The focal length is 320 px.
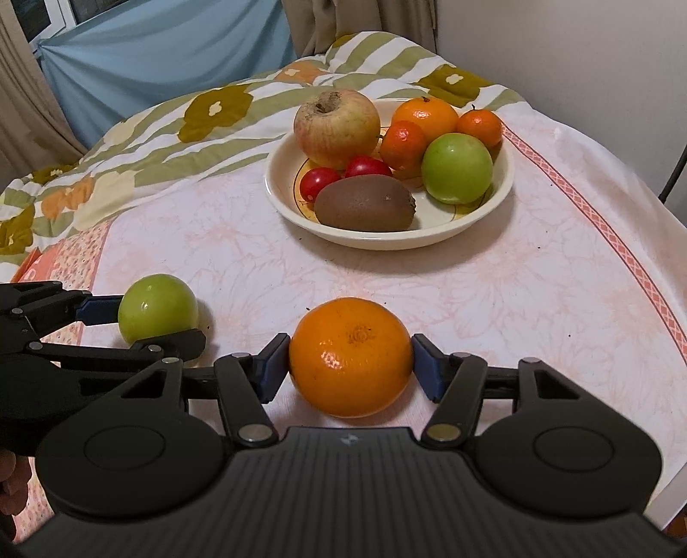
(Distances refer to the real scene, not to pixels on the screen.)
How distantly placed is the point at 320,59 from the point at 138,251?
1.122 metres

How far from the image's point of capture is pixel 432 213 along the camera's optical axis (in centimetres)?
22.6

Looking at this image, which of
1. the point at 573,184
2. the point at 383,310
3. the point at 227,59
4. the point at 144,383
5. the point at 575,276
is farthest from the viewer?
the point at 227,59

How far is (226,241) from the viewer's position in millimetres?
246

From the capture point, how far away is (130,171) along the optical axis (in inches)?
28.68

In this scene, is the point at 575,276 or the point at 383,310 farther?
the point at 575,276

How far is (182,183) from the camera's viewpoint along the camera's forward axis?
661mm

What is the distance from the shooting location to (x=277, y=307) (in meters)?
0.202

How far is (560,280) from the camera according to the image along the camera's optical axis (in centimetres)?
18.2

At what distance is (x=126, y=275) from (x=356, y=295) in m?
0.214

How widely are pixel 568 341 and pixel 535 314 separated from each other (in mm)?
28

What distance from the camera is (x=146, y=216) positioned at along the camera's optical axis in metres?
0.293

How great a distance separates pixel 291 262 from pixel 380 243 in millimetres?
70

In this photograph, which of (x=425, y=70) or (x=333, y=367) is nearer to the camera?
(x=333, y=367)

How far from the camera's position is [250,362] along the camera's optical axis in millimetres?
100

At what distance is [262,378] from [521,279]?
0.170 metres

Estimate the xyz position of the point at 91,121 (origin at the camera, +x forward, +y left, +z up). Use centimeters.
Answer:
(105.0, 124.2, 70.2)

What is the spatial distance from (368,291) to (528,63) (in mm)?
1040

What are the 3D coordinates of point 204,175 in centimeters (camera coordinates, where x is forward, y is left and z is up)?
(65.4, 32.7, 20.6)

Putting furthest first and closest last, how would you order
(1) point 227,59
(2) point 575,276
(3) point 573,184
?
(1) point 227,59
(3) point 573,184
(2) point 575,276

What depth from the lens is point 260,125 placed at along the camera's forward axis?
2.378 ft

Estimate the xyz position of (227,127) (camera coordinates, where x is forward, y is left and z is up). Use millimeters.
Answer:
(751, 321, 369)
